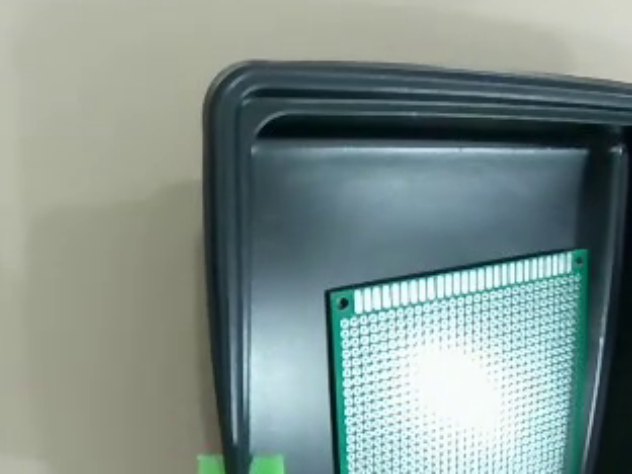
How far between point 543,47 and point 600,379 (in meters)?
0.093

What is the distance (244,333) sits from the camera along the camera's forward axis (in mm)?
124

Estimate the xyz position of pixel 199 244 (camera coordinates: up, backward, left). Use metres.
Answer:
(-0.002, -0.167, 0.027)

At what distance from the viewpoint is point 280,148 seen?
5.76 inches

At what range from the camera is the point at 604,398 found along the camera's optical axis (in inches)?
7.63

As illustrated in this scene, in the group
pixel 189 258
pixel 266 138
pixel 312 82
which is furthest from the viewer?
pixel 189 258

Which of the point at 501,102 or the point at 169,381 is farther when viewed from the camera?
the point at 169,381

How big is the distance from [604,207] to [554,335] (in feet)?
0.118

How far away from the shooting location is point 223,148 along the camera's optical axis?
0.115 metres

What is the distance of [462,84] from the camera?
0.133 meters

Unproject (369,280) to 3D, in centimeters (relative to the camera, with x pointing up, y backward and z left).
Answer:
(-0.9, -15.8, -1.2)

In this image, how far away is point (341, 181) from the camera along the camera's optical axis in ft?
0.500

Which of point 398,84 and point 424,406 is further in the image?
point 424,406

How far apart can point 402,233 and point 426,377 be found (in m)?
0.035

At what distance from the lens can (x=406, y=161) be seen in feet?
0.517

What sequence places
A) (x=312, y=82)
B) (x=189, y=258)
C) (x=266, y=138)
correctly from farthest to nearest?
(x=189, y=258) > (x=266, y=138) > (x=312, y=82)

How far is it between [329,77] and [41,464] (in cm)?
11.3

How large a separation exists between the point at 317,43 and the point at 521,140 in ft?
0.175

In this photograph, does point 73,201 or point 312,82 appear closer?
point 312,82

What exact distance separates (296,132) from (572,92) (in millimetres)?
57

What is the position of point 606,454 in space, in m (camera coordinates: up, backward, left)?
(-0.062, -0.195, -0.086)

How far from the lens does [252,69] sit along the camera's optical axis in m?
0.115

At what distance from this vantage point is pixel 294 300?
0.152 meters
